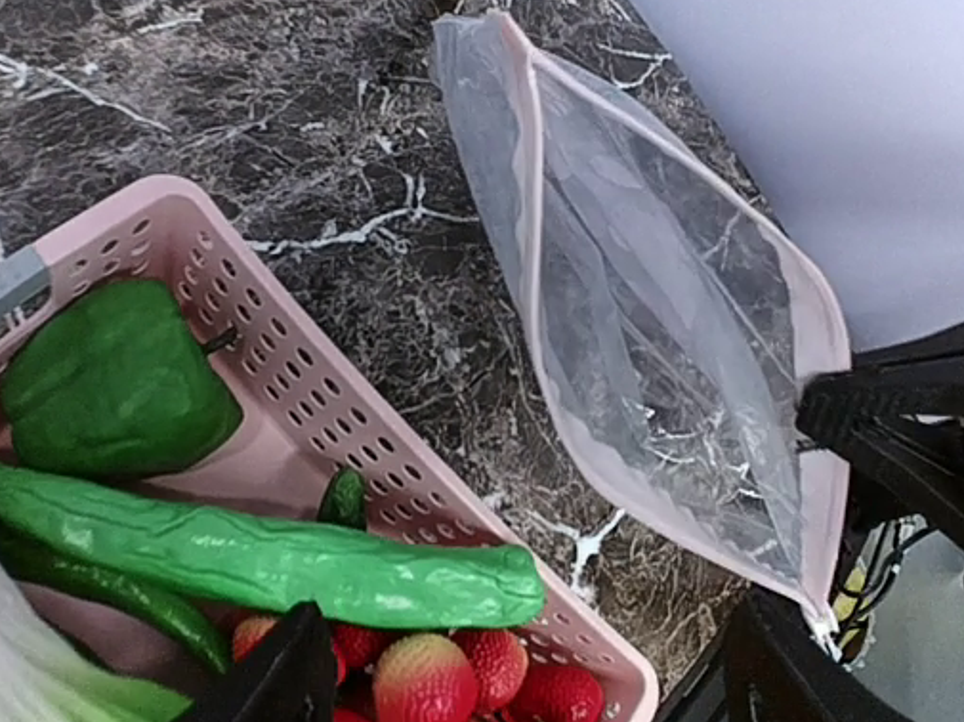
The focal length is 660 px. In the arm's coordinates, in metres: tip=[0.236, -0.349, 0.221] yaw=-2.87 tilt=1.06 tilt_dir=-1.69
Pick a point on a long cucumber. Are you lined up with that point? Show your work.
Long cucumber: at (199, 551)
Spot straight below the gripper: (257, 613)
Offset right in the picture ≈ -0.035 m
Offset up in the picture ≈ 0.018 m
Picture right, in the arm's axes = (cos(yaw), sin(yaw)) = (cos(-2.87), sin(-2.87)) = (-0.963, -0.268)
Picture up, in the arm's axes = (-sin(yaw), cos(yaw)) = (0.268, -0.963)
Move = offset right · picture right + offset up · picture up = -0.035 · (-0.963, -0.268) + 0.018 · (0.268, -0.963) = (0.039, -0.008) m
Goal = tip + move = (0.236, -0.349) + (0.039, -0.008) = (0.275, -0.357) m
Distance to move = √(0.039² + (-0.008)²) = 0.040 m
Lined up (within 0.02 m)? 0.040 ≥ 0.02, so no
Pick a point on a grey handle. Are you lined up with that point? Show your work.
Grey handle: at (18, 279)
Spot straight below the gripper: (257, 613)
Offset right in the picture ≈ -0.115 m
Offset up in the picture ≈ 0.088 m
Picture right, in the arm's axes = (cos(yaw), sin(yaw)) = (cos(-2.87), sin(-2.87)) = (-0.963, -0.268)
Picture up, in the arm's axes = (-sin(yaw), cos(yaw)) = (0.268, -0.963)
Move = offset right · picture right + offset up · picture up = -0.115 · (-0.963, -0.268) + 0.088 · (0.268, -0.963) = (0.134, -0.054) m
Goal = tip + move = (0.236, -0.349) + (0.134, -0.054) = (0.370, -0.403) m
Distance to move = √(0.134² + (-0.054)²) = 0.144 m
Lined up (within 0.02 m)? 0.144 ≥ 0.02, so no
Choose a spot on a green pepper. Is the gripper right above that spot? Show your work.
Green pepper: at (109, 394)
Spot straight below the gripper: (257, 613)
Offset right in the picture ≈ -0.074 m
Offset up in the picture ≈ 0.064 m
Picture right, in the arm's axes = (cos(yaw), sin(yaw)) = (cos(-2.87), sin(-2.87)) = (-0.963, -0.268)
Picture up, in the arm's axes = (-sin(yaw), cos(yaw)) = (0.268, -0.963)
Move = offset right · picture right + offset up · picture up = -0.074 · (-0.963, -0.268) + 0.064 · (0.268, -0.963) = (0.088, -0.042) m
Goal = tip + move = (0.236, -0.349) + (0.088, -0.042) = (0.324, -0.391) m
Distance to move = √(0.088² + (-0.042)²) = 0.098 m
Lined up (within 0.02 m)? 0.098 ≥ 0.02, so no
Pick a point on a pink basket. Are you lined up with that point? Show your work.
Pink basket: at (317, 419)
Spot straight below the gripper: (257, 613)
Offset right in the picture ≈ 0.009 m
Offset up in the picture ≈ 0.081 m
Picture right, in the arm's axes = (cos(yaw), sin(yaw)) = (cos(-2.87), sin(-2.87)) = (-0.963, -0.268)
Picture up, in the arm's axes = (-sin(yaw), cos(yaw)) = (0.268, -0.963)
Move = offset right · picture right + offset up · picture up = 0.009 · (-0.963, -0.268) + 0.081 · (0.268, -0.963) = (0.013, -0.080) m
Goal = tip + move = (0.236, -0.349) + (0.013, -0.080) = (0.249, -0.429) m
Distance to move = √(0.013² + (-0.080)²) = 0.081 m
Lined up (within 0.02 m)? 0.081 ≥ 0.02, so no
